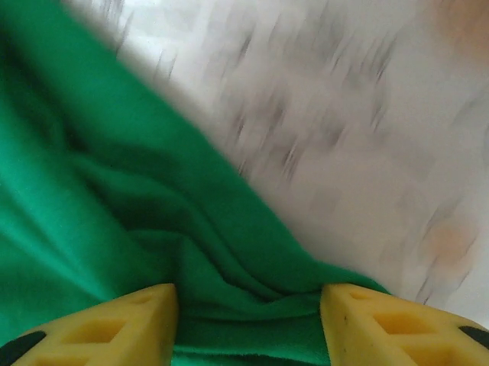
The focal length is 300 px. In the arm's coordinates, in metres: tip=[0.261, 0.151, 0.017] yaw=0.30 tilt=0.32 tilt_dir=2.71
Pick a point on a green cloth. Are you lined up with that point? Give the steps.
Green cloth: at (121, 203)
Where the gripper would land: (250, 296)
Error right in the picture ≈ -0.039 m
Error up in the picture ≈ 0.030 m
Picture right, in the arm's axes = (cos(yaw), sin(yaw)) = (cos(0.30), sin(0.30)) = (0.955, 0.296)
Picture up, in the arm's axes = (-sin(yaw), cos(yaw)) = (-0.296, 0.955)
Move = error right × picture right + error up × picture up = -0.039 × (0.955, 0.296) + 0.030 × (-0.296, 0.955) = (-0.046, 0.017) m
New position = tip + move = (0.261, 0.151) + (-0.046, 0.017) = (0.215, 0.168) m
Length of the move = √((-0.046)² + 0.017²) = 0.049 m
Lined up (within 0.02 m)? 0.049 ≥ 0.02, so no
